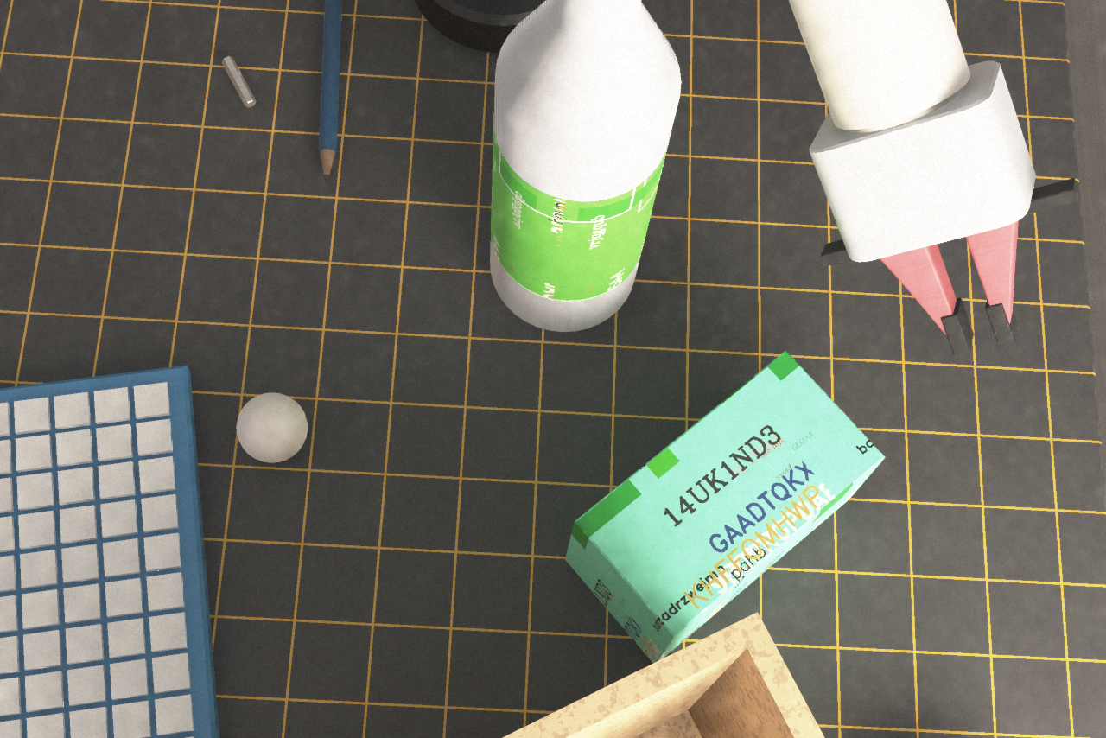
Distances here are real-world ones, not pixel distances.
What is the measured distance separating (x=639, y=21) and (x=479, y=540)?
282 mm

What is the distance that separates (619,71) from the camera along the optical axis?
59.1 cm

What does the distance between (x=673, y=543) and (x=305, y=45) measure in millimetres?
354

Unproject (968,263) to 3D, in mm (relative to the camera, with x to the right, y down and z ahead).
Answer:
(219, -56, 820)

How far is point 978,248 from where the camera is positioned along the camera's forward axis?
673 millimetres

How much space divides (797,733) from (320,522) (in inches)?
11.18

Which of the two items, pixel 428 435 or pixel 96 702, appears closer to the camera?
pixel 96 702

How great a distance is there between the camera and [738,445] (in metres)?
0.700

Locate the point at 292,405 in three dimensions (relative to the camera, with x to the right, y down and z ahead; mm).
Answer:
(-125, 18, 745)

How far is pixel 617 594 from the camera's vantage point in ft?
2.322

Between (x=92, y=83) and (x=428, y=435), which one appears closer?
(x=428, y=435)

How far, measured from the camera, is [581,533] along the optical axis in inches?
27.13

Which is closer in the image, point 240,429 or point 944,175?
point 944,175

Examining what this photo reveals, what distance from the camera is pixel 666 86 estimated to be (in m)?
0.618

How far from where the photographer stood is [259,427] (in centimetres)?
73.6

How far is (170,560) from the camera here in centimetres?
72.8

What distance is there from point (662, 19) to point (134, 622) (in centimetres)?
42.6
